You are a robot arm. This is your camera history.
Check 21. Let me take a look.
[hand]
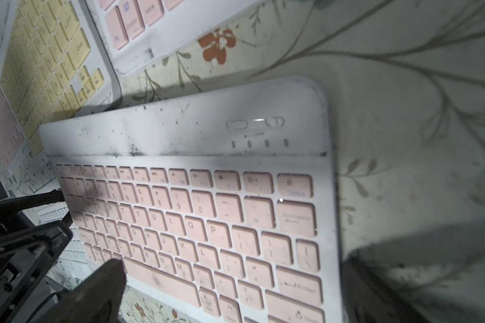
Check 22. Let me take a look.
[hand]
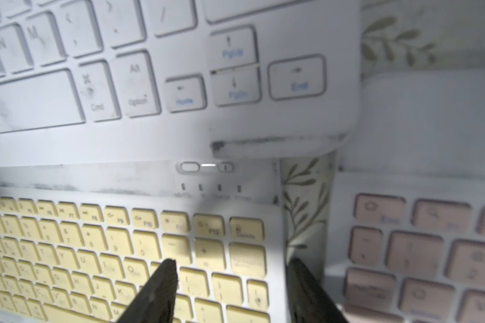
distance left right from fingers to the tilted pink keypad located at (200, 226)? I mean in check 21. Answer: left by 1.9 cm
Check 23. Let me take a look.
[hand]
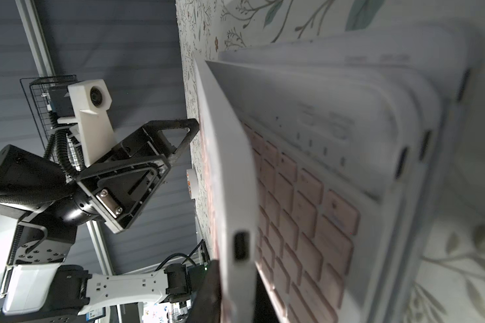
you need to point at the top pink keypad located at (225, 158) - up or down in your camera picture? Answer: up
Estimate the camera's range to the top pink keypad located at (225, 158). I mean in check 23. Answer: 6.2 cm
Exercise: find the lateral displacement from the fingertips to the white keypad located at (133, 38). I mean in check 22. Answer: left by 3.5 cm
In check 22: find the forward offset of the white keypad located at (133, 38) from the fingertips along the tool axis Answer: 1.9 cm
